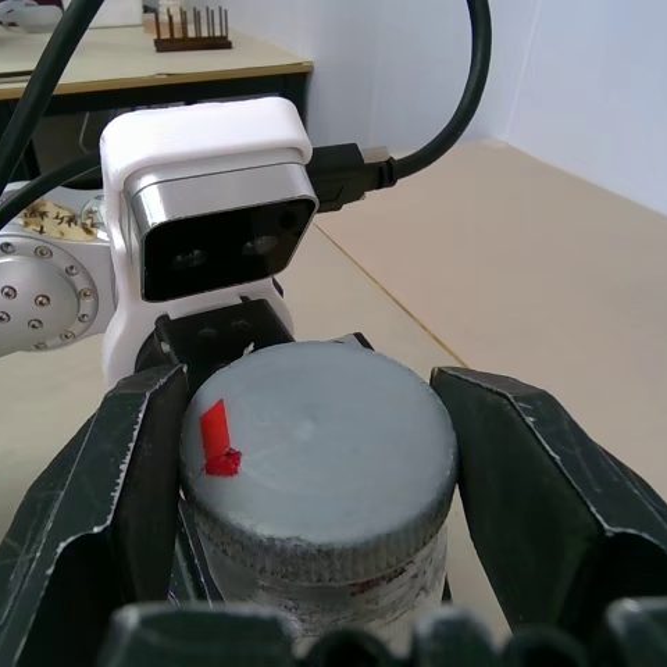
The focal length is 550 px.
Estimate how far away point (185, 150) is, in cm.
12.3
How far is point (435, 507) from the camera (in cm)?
8.0
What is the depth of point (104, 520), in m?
0.059
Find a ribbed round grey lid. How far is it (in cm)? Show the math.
Location: (316, 464)
Edge pixels: (182, 455), (454, 470)
Size in the image = sqrt((454 - 182)^2 + (470 - 455)^2) = 272 px
Actual size ≈ 4.2 cm
Distance = focal length * actual size / size in the image = 550 * 4.2 / 272 = 8.5 cm
